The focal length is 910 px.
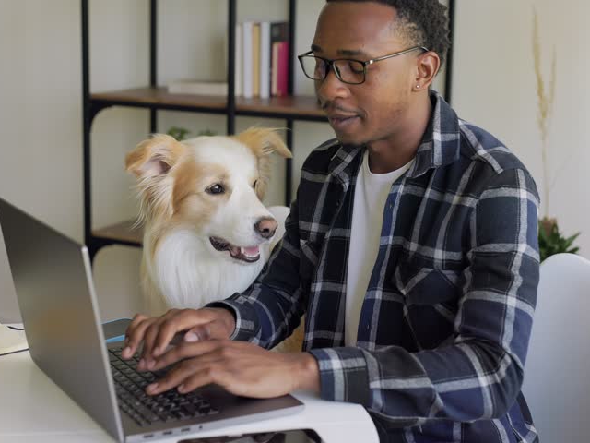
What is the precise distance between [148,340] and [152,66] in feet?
7.32

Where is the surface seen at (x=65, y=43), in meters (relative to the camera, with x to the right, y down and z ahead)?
(-0.88, -0.68, 3.49)

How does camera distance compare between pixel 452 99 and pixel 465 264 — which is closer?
pixel 465 264

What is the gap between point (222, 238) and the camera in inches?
80.6

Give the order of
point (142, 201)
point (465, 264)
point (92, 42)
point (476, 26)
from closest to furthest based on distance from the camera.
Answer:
point (465, 264)
point (142, 201)
point (476, 26)
point (92, 42)

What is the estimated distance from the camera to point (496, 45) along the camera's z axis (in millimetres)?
2814

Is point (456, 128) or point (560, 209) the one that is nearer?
point (456, 128)

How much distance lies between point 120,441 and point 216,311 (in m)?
0.40

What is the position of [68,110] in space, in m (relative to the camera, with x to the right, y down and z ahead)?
(-0.88, -0.43, 3.56)

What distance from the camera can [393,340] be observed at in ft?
4.98

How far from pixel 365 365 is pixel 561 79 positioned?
70.9 inches

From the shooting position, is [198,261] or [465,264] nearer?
[465,264]

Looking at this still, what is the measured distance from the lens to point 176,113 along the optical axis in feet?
11.0

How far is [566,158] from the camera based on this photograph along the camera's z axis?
2.78 metres

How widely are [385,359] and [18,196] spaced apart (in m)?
2.84

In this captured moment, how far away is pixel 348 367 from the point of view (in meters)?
1.19

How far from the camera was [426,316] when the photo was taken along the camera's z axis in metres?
1.45

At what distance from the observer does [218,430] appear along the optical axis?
109 centimetres

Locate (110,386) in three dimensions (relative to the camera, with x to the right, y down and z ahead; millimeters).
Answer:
(-210, 187, 1035)

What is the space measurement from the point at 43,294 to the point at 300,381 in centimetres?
35

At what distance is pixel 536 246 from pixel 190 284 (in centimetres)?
98

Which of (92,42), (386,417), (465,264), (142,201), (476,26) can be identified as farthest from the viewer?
(92,42)

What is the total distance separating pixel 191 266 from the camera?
83.0 inches
